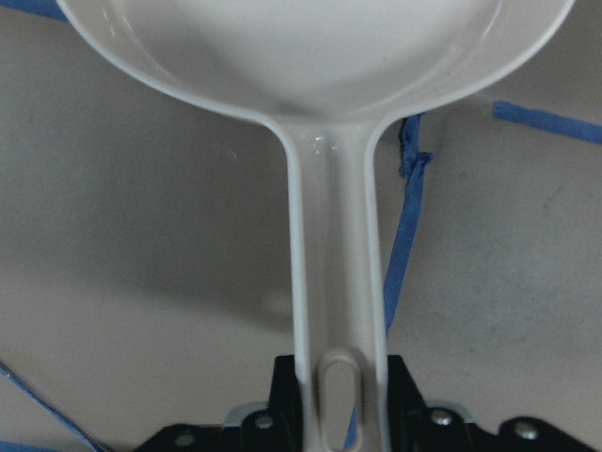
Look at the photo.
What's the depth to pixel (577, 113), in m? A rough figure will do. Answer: From the viewpoint of this photo, pixel (577, 113) is 0.23 metres away.
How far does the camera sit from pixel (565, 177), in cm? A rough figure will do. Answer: Pixel (565, 177) has a depth from the camera of 24 centimetres.
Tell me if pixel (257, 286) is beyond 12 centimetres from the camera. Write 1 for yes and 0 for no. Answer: 1
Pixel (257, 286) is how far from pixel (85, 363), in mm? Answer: The distance from pixel (85, 363) to pixel (257, 286) is 103 millimetres.
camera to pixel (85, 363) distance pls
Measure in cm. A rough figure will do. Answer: Relative to the camera, pixel (85, 363) sits at a depth of 24 centimetres.
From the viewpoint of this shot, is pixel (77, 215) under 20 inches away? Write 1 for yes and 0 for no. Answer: 1
